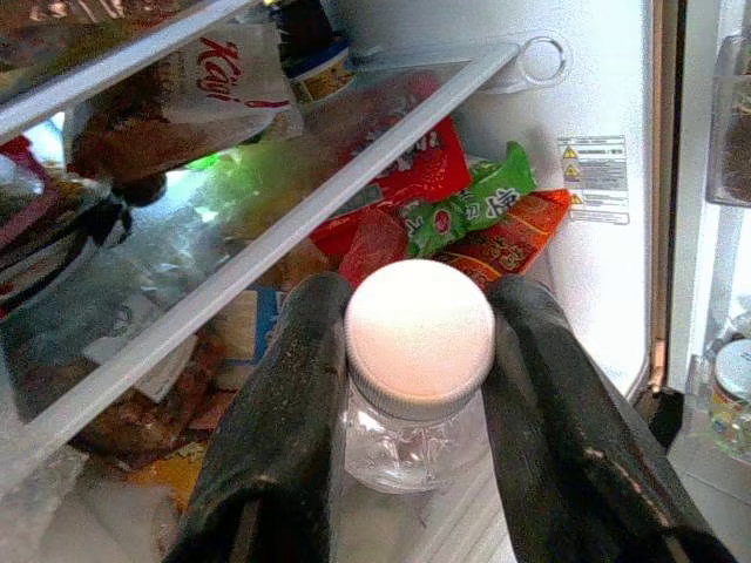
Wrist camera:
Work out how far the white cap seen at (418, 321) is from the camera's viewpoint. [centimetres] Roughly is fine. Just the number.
8

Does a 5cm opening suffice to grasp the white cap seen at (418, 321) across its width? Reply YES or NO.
YES

